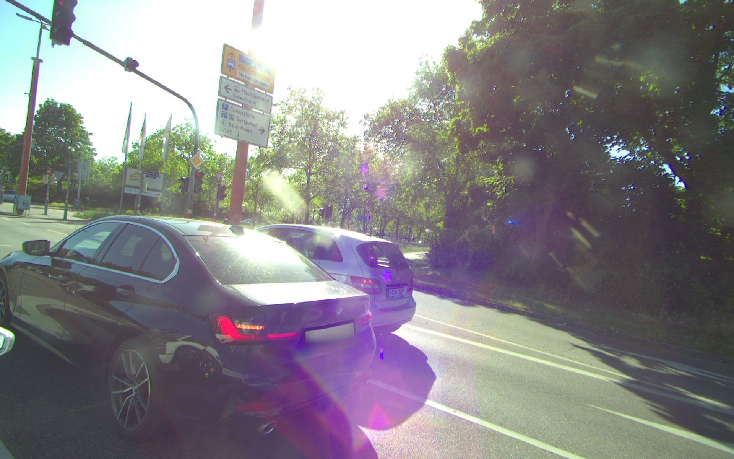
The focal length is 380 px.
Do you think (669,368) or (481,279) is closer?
(669,368)

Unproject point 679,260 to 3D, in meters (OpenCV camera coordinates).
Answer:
(9.54, 0.62, 11.56)

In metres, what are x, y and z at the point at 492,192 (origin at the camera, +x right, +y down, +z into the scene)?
(5.03, -1.84, 15.33)

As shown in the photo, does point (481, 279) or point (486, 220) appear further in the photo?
point (486, 220)

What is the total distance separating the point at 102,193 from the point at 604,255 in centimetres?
7018

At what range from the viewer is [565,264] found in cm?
1348

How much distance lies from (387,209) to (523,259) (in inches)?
691

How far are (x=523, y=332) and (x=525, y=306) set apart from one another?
3.23 meters

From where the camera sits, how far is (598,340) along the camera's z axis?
852 centimetres

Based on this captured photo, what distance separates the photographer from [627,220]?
1410cm

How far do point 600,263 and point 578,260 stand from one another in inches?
28.4

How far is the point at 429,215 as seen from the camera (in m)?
78.2

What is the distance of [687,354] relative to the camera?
812 centimetres

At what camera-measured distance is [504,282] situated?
46.8 ft

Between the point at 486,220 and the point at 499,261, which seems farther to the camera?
the point at 486,220

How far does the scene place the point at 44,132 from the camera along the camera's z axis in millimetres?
51866

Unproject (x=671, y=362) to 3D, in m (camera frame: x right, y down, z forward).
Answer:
(5.85, 2.28, 7.28)

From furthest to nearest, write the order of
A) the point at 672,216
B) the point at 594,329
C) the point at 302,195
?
1. the point at 302,195
2. the point at 672,216
3. the point at 594,329

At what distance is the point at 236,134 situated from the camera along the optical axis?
507 inches

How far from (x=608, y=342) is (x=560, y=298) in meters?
4.02

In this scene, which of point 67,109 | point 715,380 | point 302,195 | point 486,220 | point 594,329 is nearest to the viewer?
point 715,380

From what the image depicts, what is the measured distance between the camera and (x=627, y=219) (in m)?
14.3

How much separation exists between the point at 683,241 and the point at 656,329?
5.72 metres
